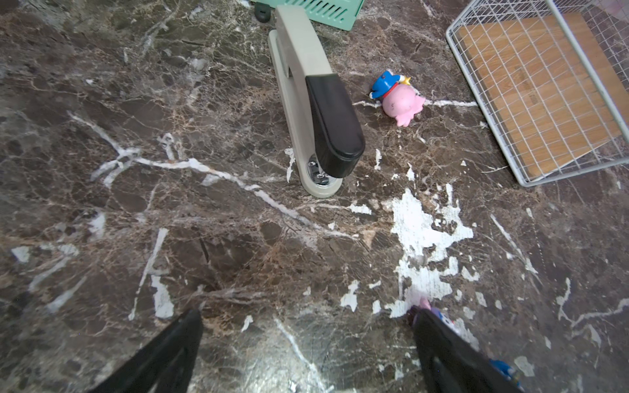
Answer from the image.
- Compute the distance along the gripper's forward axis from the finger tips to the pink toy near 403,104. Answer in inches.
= 6
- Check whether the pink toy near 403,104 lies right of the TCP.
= Yep.
